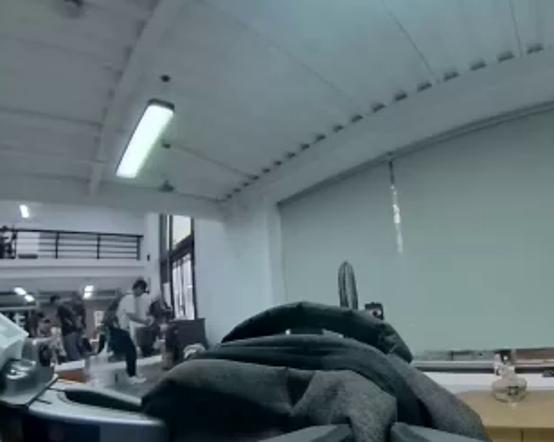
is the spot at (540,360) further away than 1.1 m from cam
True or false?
true
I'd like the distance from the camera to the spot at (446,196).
roughly 273.3 cm
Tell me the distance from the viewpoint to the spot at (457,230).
roughly 254.9 cm
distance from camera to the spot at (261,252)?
roughly 492.8 cm
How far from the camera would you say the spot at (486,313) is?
roughly 209.3 cm
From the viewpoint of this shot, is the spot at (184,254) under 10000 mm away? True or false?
true
